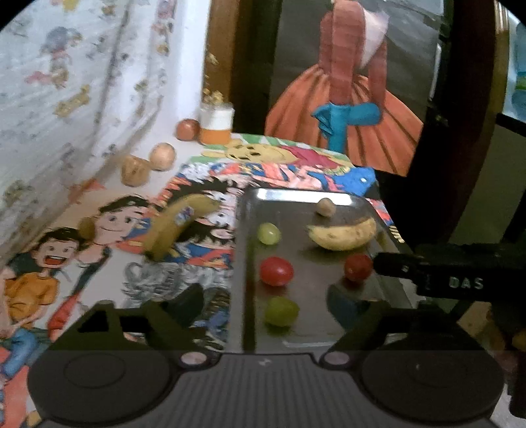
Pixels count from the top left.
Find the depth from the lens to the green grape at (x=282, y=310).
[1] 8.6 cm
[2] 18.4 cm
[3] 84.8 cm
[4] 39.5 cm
2
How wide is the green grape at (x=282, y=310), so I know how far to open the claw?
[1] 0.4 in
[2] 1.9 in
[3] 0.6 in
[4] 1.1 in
4
